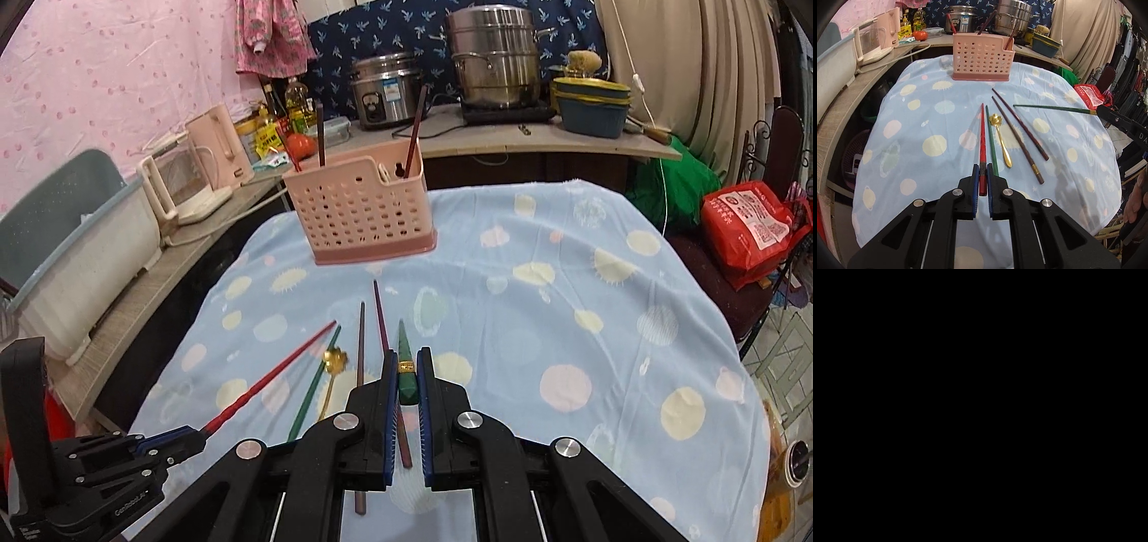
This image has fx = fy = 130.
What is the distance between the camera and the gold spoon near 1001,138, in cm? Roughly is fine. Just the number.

25

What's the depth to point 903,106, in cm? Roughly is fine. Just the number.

27

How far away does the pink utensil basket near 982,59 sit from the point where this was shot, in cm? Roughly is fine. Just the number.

32

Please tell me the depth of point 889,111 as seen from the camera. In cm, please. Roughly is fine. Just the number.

26

